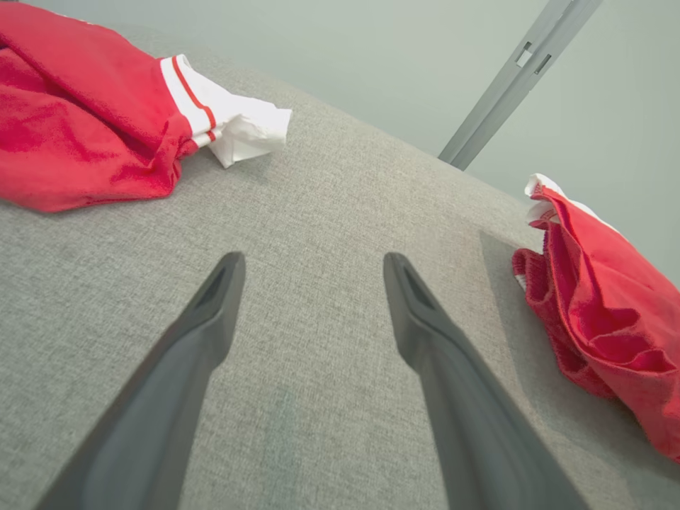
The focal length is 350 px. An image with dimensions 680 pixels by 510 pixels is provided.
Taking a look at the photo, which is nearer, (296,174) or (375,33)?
(296,174)

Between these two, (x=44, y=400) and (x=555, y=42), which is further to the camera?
(x=555, y=42)

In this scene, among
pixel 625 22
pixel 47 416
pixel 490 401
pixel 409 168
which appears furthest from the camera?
pixel 625 22

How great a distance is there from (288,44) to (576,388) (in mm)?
680

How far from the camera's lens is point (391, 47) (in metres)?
0.624

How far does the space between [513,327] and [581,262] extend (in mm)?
61

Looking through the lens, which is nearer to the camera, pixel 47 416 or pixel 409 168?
pixel 47 416

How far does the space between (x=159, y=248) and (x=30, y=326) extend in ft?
0.203

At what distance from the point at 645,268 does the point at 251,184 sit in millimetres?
279

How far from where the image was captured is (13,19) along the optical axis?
6.52 inches

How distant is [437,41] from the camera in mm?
611

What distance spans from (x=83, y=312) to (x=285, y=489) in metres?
0.109

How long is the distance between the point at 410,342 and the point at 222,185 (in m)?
0.170

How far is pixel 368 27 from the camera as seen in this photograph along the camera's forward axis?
0.607 m

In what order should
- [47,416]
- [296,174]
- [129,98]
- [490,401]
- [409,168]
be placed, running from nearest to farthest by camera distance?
[490,401] → [47,416] → [129,98] → [296,174] → [409,168]

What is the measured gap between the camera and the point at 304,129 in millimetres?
309

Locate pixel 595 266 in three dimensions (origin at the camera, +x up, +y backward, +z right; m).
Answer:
(-0.006, -0.208, 0.145)

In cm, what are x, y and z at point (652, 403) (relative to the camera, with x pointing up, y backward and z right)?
(-7.3, -17.9, 15.3)

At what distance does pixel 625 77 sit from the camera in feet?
2.030

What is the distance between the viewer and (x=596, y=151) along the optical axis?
70.3 cm

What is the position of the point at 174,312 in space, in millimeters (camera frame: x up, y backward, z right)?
(-26, -151, -75)

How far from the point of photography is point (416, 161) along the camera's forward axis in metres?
0.379

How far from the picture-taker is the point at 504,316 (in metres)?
0.245
